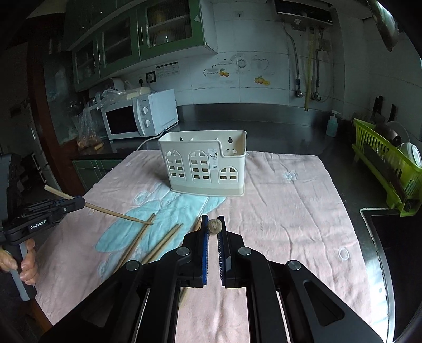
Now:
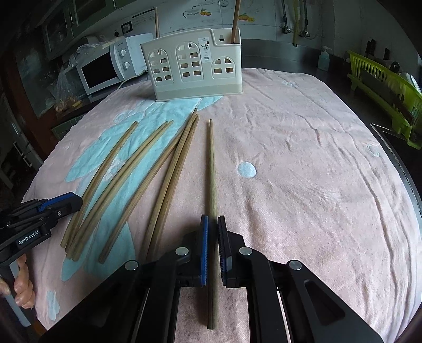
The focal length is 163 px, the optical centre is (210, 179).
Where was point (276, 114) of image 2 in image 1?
[263, 226]
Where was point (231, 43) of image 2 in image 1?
[237, 154]
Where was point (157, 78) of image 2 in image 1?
[172, 173]
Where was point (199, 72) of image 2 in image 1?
[207, 177]
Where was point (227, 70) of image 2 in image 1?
[231, 177]
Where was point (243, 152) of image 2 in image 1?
hidden
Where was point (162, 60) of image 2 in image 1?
[177, 160]
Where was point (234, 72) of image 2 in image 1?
[237, 179]
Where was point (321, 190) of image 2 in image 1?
hidden
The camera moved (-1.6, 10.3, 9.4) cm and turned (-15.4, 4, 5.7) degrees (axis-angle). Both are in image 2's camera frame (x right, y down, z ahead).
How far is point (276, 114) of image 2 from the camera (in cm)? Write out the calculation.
Same point in image 1: (263, 226)
Lens distortion: too large to triangulate
Estimated depth ≈ 22.9 cm
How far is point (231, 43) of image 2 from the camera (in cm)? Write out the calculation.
Same point in image 1: (237, 154)
Lens distortion: too large to triangulate
Estimated depth ≈ 21.6 cm
